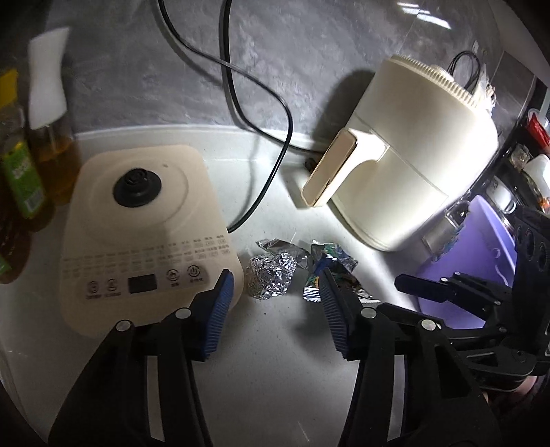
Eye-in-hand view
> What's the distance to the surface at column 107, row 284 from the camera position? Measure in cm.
12.2 cm
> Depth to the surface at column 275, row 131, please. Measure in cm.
32.3 cm
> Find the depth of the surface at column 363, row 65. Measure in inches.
10.3 in
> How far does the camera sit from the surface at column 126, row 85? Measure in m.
0.169 m
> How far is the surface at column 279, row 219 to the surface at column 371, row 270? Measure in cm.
14.7 cm
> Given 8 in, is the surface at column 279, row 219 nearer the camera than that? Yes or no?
no
